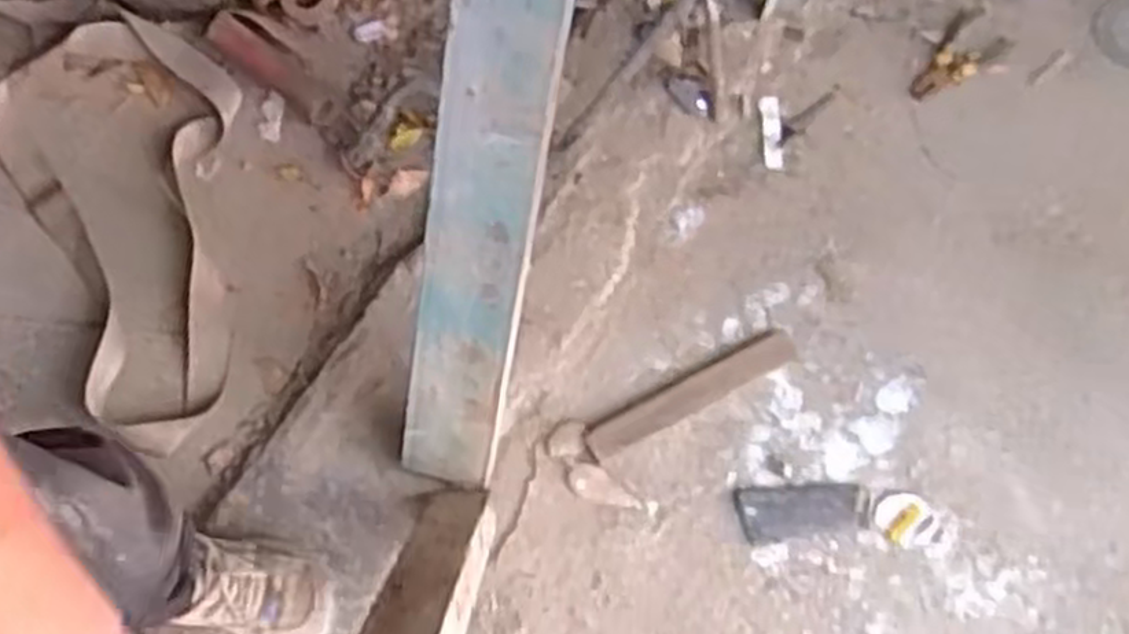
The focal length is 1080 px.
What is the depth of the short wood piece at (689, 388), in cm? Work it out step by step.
Edge pixels: (585, 449), (791, 338)
Real size: about 26.9 cm
Size in the image = sqrt((791 - 585)^2 + (449 - 338)^2) = 234 px
Depth = focal length * real size / size in the image = 1080 * 26.9 / 234 = 124.2 cm
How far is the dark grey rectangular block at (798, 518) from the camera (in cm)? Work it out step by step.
Edge pixels: (737, 517), (862, 506)
Real size: about 14.0 cm
Size in the image = sqrt((862 - 737)^2 + (517 - 506)^2) = 125 px
Depth = focal length * real size / size in the image = 1080 * 14.0 / 125 = 121.0 cm
